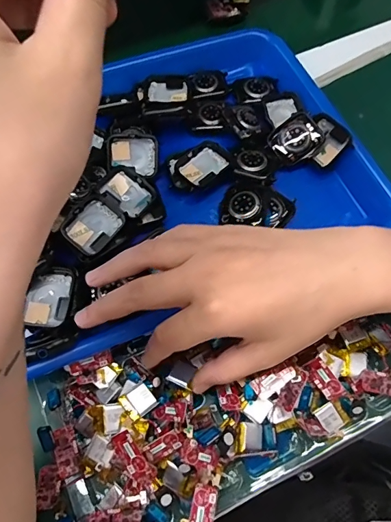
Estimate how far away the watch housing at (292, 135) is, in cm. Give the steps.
Edges: (275, 155), (315, 123)
Actual size ≈ 4.4 cm
Size in the image = √((315 − 275)² + (155 − 123)²) = 51 px
Focal length ≈ 410 px
Depth = focal length × actual size / size in the image = 410 × 4.4 / 51 = 35.4 cm
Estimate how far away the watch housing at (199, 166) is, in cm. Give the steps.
Edges: (170, 180), (229, 155)
Actual size ≈ 5.4 cm
Size in the image = √((229 − 170)² + (180 − 155)²) = 64 px
Depth = focal length × actual size / size in the image = 410 × 5.4 / 64 = 34.6 cm
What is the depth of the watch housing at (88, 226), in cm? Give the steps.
Edges: (116, 205), (75, 248)
Actual size ≈ 4.5 cm
Size in the image = √((116 − 75)² + (248 − 205)²) = 59 px
Depth = focal length × actual size / size in the image = 410 × 4.5 / 59 = 31.3 cm
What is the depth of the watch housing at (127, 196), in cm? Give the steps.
Edges: (110, 176), (147, 208)
Actual size ≈ 3.9 cm
Size in the image = √((147 − 110)² + (208 − 176)²) = 49 px
Depth = focal length × actual size / size in the image = 410 × 3.9 / 49 = 32.6 cm
